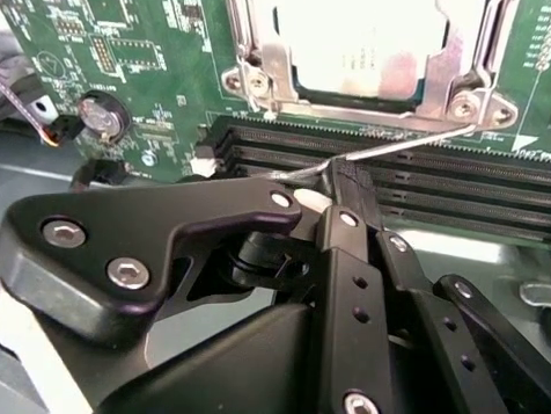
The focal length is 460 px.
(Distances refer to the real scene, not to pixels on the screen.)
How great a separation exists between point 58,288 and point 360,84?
0.110 meters

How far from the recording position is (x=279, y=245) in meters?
0.112

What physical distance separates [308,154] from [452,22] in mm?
74

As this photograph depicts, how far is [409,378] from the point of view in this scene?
8.3cm

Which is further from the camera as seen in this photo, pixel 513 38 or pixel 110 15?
pixel 110 15

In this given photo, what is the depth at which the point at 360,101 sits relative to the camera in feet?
0.502

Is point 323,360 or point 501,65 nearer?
point 323,360

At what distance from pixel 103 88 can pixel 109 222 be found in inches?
5.33

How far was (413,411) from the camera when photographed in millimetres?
76

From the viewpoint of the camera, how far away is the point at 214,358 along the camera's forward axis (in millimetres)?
69

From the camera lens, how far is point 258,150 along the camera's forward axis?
0.186 metres

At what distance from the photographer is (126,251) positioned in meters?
0.078

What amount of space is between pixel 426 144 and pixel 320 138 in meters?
0.039

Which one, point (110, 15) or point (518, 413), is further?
point (110, 15)

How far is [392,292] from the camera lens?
107mm

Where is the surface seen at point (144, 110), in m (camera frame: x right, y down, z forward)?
(-0.056, -0.041, 0.201)

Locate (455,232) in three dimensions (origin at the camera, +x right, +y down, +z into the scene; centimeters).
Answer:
(7.7, 1.1, 19.2)
